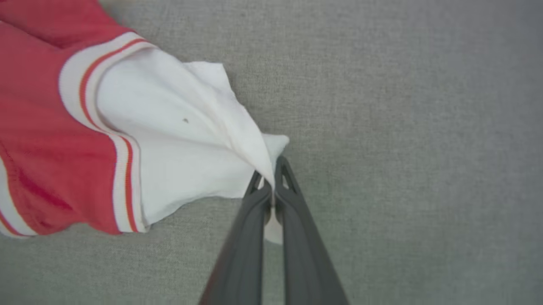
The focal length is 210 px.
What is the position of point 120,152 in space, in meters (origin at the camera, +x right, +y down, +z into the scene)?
(-0.093, 0.001, 0.126)

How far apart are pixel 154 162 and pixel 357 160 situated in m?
0.131

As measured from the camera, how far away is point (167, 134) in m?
0.121

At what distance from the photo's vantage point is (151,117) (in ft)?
0.386

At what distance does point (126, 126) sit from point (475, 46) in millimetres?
262

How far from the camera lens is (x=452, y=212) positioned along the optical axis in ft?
0.444

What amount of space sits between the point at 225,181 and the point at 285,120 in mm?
56

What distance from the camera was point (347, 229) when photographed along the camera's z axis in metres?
0.132

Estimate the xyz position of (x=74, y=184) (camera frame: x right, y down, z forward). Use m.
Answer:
(-0.124, 0.021, 0.126)

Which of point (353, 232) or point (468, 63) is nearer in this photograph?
point (353, 232)

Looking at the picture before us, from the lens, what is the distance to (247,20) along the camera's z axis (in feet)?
0.498

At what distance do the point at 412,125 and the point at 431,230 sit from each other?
72mm

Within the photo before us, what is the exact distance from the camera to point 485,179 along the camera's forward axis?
0.139 m

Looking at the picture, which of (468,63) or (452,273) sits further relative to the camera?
(468,63)

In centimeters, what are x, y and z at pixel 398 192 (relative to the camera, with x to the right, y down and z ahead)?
(8.5, 2.8, 13.6)

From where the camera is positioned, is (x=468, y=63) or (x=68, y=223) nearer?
(x=68, y=223)

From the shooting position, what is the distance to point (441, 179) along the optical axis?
0.454 feet

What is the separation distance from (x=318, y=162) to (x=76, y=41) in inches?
7.16

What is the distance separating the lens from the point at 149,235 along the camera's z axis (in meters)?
0.134

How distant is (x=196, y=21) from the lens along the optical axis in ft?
0.493

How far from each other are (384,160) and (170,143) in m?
0.138
